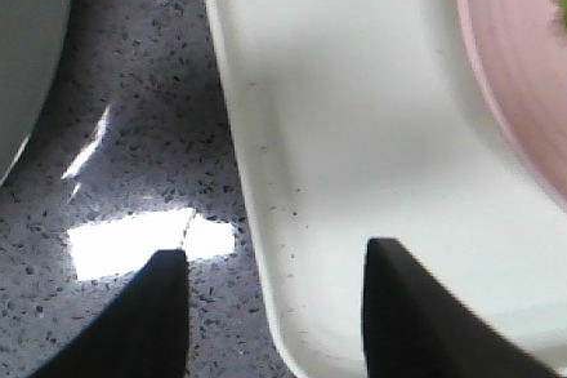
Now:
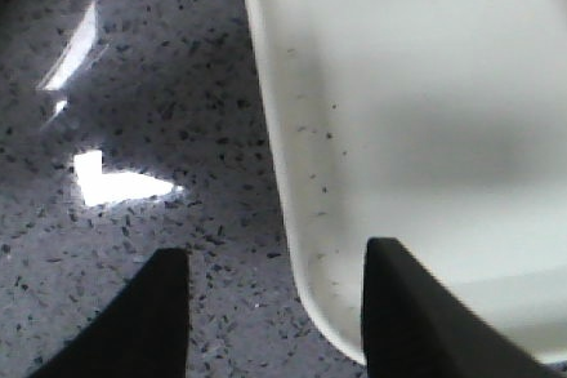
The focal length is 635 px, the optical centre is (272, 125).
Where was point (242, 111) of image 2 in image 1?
[227, 194]
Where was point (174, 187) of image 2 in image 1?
hidden
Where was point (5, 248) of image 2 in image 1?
[39, 308]
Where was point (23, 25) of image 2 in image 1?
[58, 131]
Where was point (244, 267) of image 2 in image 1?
[230, 321]
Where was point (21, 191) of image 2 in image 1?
[52, 261]
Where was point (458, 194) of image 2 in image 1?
hidden
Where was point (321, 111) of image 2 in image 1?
[288, 194]
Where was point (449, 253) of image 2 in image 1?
hidden
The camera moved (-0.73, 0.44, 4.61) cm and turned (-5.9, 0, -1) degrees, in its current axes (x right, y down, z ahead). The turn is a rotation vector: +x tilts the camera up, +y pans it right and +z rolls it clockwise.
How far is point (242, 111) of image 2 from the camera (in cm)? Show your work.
Match in image 1: (227, 194)
Lens distortion: small
With the camera's turn undone = (227, 194) rotated by (5.9, 0, 1) degrees = (227, 128)
Disparity in y = 128 - 111 = 17 px
Pixels from centre = 128 - 125 = 3 px
Depth = (focal length * move down - pixels from centre * move ahead) / disparity = (635 * 0.44 - 3 * 4.61) / 17 = (279.4 - 13.83) / 17 = 265.57 / 17 = 15.6 cm
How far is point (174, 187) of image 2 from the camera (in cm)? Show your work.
Match in image 1: hidden, so can't triangulate
Depth ~ 16.2 cm
